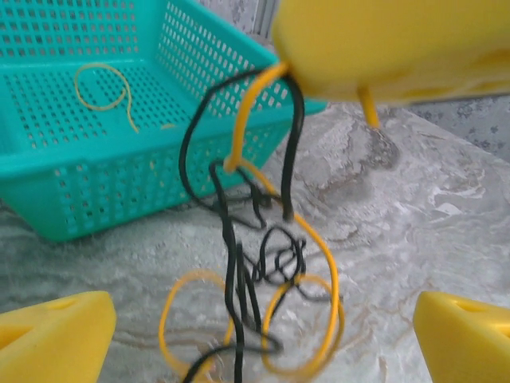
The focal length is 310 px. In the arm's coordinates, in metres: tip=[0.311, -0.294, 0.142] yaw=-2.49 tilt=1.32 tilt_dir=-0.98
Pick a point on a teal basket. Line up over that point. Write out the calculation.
Teal basket: pixel (80, 175)
Where the gripper would land: (263, 309)
Gap right in the picture ≈ -0.095 m
Gap up in the picture ≈ 0.089 m
Picture right, in the arm's axes = (cos(yaw), sin(yaw)) = (cos(-2.49), sin(-2.49)) = (-0.795, -0.606)
Picture up, in the arm's axes = (-sin(yaw), cos(yaw)) = (0.606, -0.795)
Move = gap right × picture right + gap up × picture up = -0.095 × (-0.795, -0.606) + 0.089 × (0.606, -0.795) = (0.129, -0.013) m
Goal = tip + move = (0.311, -0.294) + (0.129, -0.013) = (0.440, -0.307) m
Distance to move = √(0.129² + (-0.013)²) = 0.130 m
Lined up before the move (within 0.02 m)? 0.130 ≥ 0.02, so no
